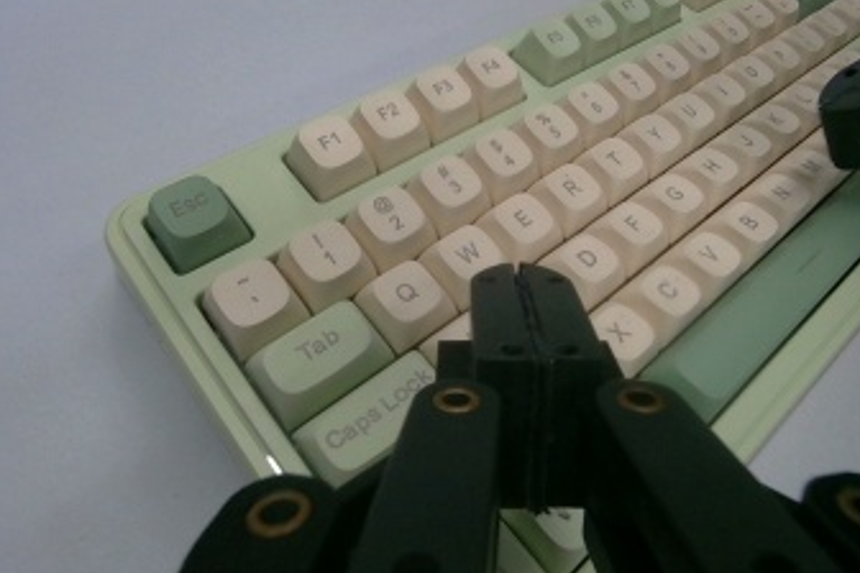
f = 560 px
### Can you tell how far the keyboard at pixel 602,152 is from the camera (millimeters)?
approx. 161mm

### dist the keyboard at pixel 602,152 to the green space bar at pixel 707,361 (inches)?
approx. 2.6in

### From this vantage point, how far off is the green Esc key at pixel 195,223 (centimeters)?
approx. 12.6cm

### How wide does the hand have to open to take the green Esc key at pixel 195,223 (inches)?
approx. 0.8in

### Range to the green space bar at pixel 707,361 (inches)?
approx. 5.1in

